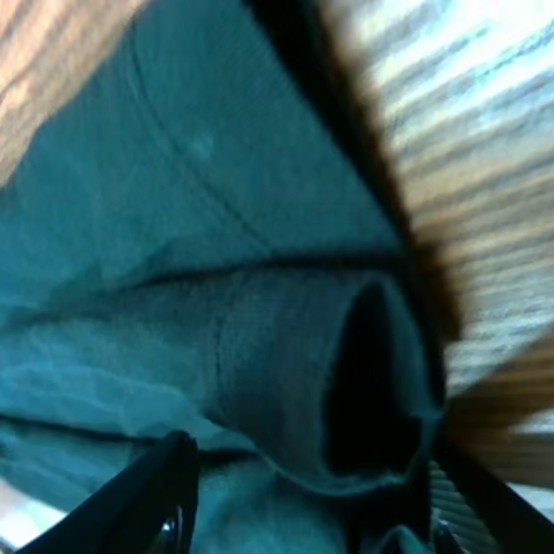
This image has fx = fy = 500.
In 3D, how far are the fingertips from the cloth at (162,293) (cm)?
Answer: approximately 4.3 centimetres
